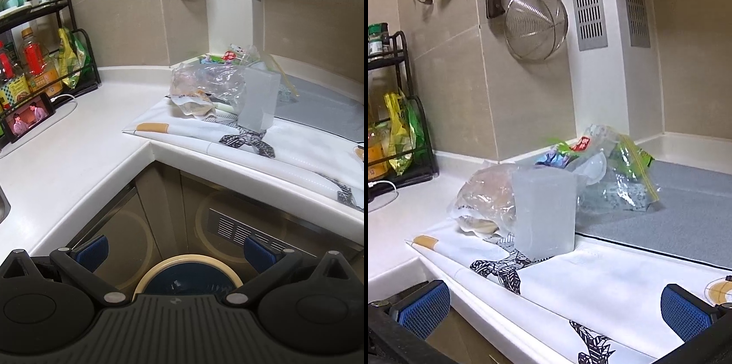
Prompt: What's the z-distance of the grey mat @ (711, 217) from the camera? (in inches) Answer in JSON.
Response: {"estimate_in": 16.5}

Prompt: Find how much deeper the frosted plastic cup @ (544, 213) is than the white patterned mat @ (602, 279) in this image. (in inches) Answer in JSON.
Response: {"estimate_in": 2.3}

Prompt: Say whether the surface at (463, 49) is located less than 10 in from the camera that shot this. Answer in JSON.
Response: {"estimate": false}

Prompt: Quick one: depth of the surface at (709, 8)? (in inches) Answer in JSON.
Response: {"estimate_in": 22.4}

Prompt: Less than 50 in between the lens and the surface at (489, 144)? Answer in JSON.
Response: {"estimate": true}

